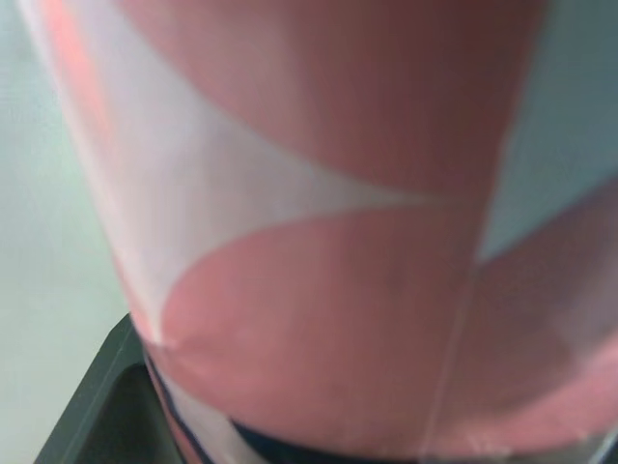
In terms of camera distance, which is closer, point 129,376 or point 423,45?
point 129,376

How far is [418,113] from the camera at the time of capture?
0.131 meters

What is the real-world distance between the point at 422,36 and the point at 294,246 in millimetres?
83

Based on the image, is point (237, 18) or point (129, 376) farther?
point (237, 18)

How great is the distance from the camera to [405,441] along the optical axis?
0.095 metres

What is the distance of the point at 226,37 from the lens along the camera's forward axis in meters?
0.124

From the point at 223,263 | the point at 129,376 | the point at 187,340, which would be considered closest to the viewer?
the point at 129,376

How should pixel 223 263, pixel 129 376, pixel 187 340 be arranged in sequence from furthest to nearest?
1. pixel 223 263
2. pixel 187 340
3. pixel 129 376

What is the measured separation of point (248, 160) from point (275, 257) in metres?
0.034

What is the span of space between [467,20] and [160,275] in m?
0.131

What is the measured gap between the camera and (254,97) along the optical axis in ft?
0.412

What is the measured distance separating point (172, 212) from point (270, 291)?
4.4cm

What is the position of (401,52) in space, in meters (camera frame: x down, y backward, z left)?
(-0.060, -0.126, -0.030)

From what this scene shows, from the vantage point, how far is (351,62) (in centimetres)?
12.5

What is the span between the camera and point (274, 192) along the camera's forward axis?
0.428 ft

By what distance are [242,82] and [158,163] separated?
39 mm

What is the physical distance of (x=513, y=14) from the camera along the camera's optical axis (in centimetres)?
12.7

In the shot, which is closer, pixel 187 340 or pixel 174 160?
pixel 187 340

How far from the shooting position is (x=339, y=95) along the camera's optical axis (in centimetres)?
12.6

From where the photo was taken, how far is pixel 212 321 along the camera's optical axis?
0.104m

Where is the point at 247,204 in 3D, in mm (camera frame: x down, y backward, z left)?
(-9, -129, 21)

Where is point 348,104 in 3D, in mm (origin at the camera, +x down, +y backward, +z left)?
(-43, -127, -13)

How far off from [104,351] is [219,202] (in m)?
0.063
